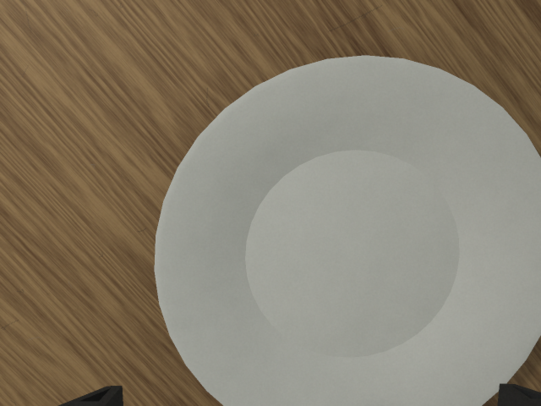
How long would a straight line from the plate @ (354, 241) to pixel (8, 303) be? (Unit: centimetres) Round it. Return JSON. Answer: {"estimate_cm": 16}
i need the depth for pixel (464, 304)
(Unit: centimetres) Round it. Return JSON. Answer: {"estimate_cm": 21}
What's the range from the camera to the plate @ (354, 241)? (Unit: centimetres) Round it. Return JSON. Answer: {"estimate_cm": 21}
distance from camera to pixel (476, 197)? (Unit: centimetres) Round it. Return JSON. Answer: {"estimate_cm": 20}
